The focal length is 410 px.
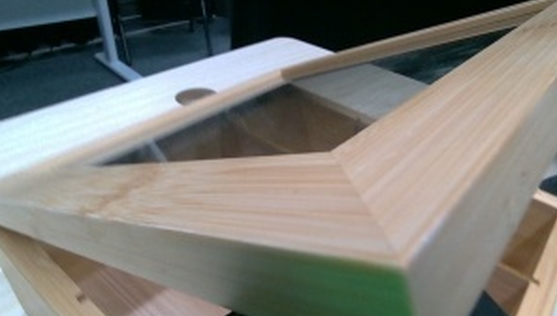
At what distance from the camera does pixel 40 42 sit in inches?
83.00

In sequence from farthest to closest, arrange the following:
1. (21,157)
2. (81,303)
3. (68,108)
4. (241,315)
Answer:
(68,108), (21,157), (81,303), (241,315)

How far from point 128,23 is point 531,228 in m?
2.539

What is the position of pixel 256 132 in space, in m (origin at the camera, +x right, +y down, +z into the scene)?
(-0.015, -0.018, 0.296)

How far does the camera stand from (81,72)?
76.89 inches

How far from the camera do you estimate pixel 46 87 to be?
1.812 metres

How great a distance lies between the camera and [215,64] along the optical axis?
55.8 centimetres

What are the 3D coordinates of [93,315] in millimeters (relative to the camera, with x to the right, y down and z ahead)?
(-71, 60, 156)

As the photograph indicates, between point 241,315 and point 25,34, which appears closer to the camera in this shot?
point 241,315

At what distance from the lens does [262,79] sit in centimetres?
32.2

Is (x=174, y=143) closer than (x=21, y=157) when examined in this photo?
Yes

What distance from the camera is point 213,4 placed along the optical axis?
2.587m

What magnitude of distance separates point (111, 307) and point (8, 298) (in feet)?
0.211

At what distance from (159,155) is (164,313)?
3.63 inches

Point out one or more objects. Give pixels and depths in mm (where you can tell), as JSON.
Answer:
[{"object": "box", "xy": [44, 284], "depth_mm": 167}, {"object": "lid", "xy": [373, 192]}]

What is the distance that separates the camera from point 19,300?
0.231 meters

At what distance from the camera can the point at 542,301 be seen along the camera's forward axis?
0.545 feet

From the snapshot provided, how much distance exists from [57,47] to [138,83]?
1962mm
